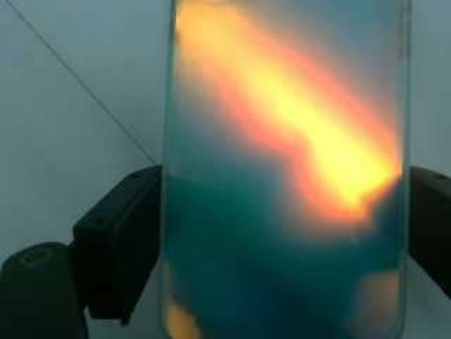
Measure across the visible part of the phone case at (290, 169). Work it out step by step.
Real size ≈ 6.6 cm
Edge pixels: (164, 169), (406, 169)
Size in the image = 406 - 164 = 242 px
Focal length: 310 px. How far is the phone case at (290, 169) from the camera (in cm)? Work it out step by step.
Distance = focal length * real size / size in the image = 310 * 6.6 / 242 = 8.5 cm
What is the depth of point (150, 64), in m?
0.11
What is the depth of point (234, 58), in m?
0.09
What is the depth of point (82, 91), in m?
0.11
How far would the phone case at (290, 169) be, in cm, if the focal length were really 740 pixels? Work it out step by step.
Distance = focal length * real size / size in the image = 740 * 6.6 / 242 = 20.2 cm
